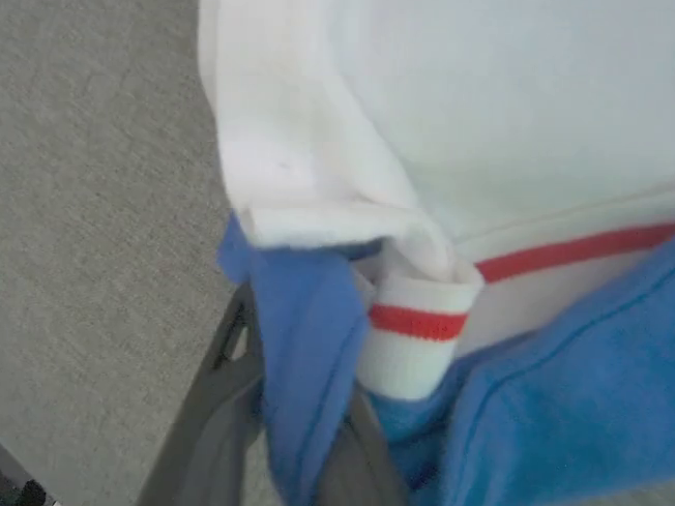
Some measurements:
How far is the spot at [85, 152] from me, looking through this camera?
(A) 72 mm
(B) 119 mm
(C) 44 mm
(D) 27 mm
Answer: B
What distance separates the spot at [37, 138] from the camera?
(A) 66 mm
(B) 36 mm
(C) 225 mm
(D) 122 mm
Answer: D
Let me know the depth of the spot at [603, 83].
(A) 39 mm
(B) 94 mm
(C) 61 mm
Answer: B
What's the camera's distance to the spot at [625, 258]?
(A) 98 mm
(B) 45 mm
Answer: A
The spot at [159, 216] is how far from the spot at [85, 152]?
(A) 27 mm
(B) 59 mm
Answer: A
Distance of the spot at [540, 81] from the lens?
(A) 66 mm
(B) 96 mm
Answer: B
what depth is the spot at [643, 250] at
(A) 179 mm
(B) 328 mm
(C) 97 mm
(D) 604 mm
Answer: C
